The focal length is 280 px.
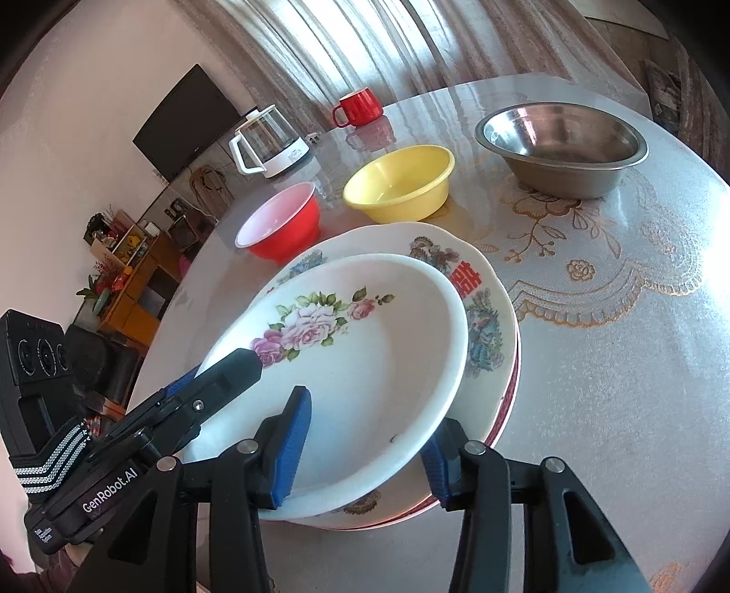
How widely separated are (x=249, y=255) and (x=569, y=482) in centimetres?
42.6

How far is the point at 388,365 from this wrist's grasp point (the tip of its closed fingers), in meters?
0.020

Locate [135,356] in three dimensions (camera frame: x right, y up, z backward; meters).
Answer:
(-1.944, -0.333, -1.858)

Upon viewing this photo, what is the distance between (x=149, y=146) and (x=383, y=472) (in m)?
2.706

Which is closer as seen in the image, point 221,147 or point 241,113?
point 241,113

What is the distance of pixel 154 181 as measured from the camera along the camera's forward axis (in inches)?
72.13

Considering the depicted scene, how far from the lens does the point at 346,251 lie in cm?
20.5

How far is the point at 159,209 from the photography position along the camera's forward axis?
2077 mm

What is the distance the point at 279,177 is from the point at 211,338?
46.0 centimetres

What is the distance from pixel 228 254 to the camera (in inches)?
17.37

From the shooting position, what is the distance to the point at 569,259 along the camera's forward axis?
0.152m

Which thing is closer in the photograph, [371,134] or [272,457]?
[272,457]

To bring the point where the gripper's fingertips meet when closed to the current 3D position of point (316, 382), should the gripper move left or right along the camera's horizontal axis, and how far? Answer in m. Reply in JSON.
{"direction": "left", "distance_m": 0.024}

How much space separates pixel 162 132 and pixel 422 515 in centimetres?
259.9

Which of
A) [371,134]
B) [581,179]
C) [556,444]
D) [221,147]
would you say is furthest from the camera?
[221,147]

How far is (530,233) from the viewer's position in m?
0.179

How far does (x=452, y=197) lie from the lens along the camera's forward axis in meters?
0.246

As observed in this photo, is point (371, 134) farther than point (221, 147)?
No

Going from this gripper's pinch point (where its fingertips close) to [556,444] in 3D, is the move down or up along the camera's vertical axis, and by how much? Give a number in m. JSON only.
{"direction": "down", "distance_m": 0.026}

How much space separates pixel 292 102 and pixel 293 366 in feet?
6.203

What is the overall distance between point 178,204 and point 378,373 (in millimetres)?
2744

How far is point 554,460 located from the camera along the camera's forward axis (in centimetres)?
6.2

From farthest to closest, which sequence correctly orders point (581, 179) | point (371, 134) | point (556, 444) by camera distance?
1. point (371, 134)
2. point (581, 179)
3. point (556, 444)

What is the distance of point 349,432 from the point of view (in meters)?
0.121

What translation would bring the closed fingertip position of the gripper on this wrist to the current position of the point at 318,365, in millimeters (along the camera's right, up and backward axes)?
(-23, 10, -25)

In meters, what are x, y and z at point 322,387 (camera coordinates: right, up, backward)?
(-0.019, -0.037, -0.144)

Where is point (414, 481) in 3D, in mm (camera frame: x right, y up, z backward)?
(22, -63, -94)
